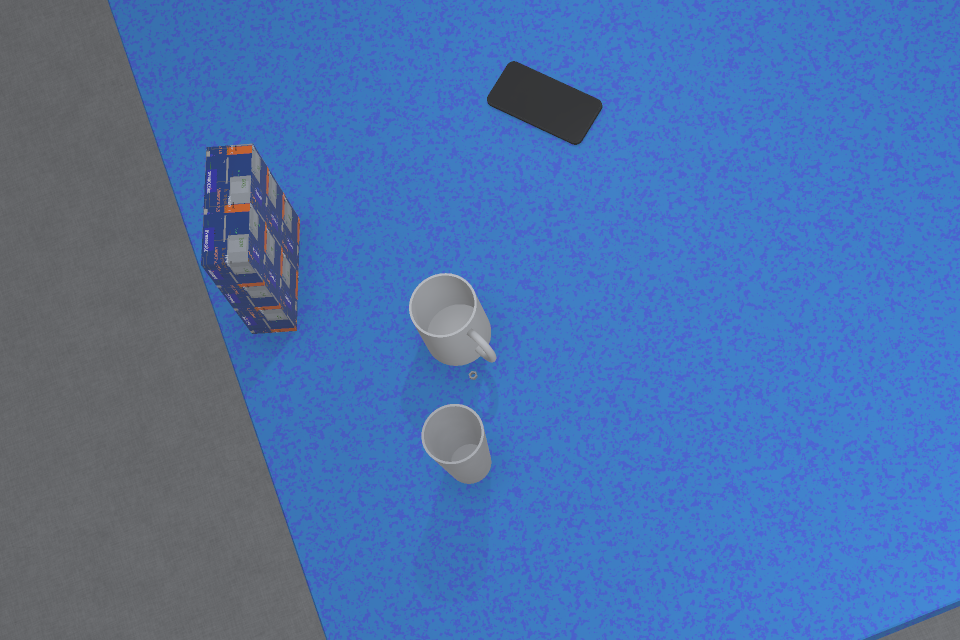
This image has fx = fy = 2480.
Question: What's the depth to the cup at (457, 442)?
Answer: About 3.06 meters

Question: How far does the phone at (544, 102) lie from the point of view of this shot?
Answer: About 3.22 meters

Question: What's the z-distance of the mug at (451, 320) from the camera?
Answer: About 3.13 meters

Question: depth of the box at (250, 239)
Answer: About 2.98 meters

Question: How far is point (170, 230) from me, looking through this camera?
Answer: About 4.30 meters

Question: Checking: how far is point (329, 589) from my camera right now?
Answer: About 3.04 meters

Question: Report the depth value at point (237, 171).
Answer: About 3.01 meters

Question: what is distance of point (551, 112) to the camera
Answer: About 3.21 meters

